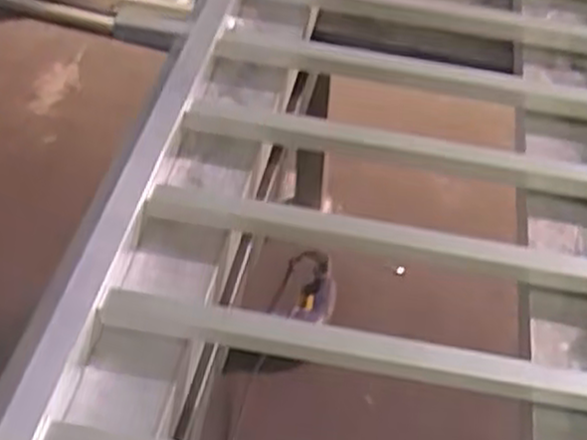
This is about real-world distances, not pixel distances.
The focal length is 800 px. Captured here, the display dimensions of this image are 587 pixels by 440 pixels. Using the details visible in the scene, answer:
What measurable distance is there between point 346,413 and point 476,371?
0.73 metres

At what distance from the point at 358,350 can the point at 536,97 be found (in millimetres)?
437

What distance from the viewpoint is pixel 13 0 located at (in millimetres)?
2179

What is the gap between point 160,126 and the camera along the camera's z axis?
1.04m

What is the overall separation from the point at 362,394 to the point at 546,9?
2.290 feet

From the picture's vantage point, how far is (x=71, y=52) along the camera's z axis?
2073 millimetres

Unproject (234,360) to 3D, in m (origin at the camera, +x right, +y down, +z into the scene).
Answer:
(-0.105, 0.254, 1.443)

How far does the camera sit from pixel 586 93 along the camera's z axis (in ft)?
3.16

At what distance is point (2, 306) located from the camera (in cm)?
146.9

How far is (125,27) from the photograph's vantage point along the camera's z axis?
211.0cm

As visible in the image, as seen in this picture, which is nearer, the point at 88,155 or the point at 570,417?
the point at 570,417

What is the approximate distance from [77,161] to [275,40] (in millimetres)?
804

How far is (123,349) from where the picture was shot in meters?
0.74

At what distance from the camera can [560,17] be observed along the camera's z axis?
1.09 metres

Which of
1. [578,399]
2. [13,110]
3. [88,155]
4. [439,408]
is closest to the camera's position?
[578,399]

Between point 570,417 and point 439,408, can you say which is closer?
point 570,417

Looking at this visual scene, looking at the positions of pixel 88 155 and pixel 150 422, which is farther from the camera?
pixel 88 155

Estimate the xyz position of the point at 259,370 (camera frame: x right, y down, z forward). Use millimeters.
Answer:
(-60, 270, 1427)

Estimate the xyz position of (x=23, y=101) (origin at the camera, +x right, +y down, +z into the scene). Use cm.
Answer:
(-61.2, -26.8, 192.9)

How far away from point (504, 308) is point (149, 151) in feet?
2.86

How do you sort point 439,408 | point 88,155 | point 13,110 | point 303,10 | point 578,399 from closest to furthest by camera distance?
1. point 578,399
2. point 303,10
3. point 439,408
4. point 88,155
5. point 13,110

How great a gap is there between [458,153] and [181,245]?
0.32m

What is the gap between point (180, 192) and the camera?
2.812 ft
